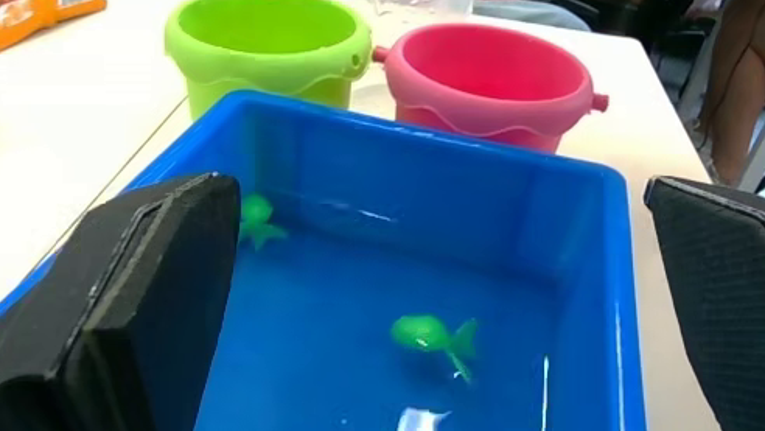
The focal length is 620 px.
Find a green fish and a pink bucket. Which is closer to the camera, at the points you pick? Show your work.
Green fish: at (423, 330), depth: about 25.6 cm
Pink bucket: at (495, 84), depth: about 38.8 cm
Compare the depths: 25.6 < 38.8
Answer: green fish
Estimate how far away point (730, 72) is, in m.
1.354
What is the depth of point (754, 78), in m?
1.292
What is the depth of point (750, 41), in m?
1.284
